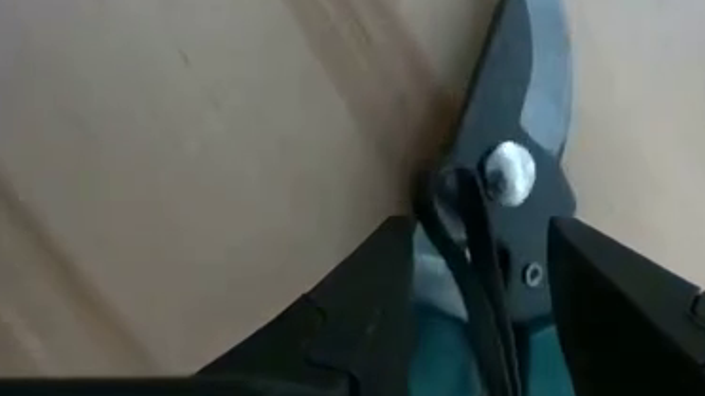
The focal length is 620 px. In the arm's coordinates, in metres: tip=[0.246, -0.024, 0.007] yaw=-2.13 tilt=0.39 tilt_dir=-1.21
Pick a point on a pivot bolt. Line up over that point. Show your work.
Pivot bolt: at (510, 173)
Going straight down, the gripper lands at: (482, 240)
Gap right in the picture ≈ 0.005 m
Gap up in the picture ≈ 0.013 m
Picture right, in the arm's axes = (cos(yaw), sin(yaw)) = (cos(-2.13), sin(-2.13)) = (-0.531, -0.848)
Picture up, in the arm's axes = (-sin(yaw), cos(yaw)) = (0.848, -0.531)
Move = gap right · picture right + gap up · picture up = 0.005 · (-0.531, -0.848) + 0.013 · (0.848, -0.531) = (0.008, -0.011) m
Target = tip + move = (0.246, -0.024) + (0.008, -0.011) = (0.254, -0.035) m
Length of the move = √(0.008² + (-0.011)²) = 0.014 m
Lined up before the move (within 0.02 m)? 0.014 < 0.02, so yes
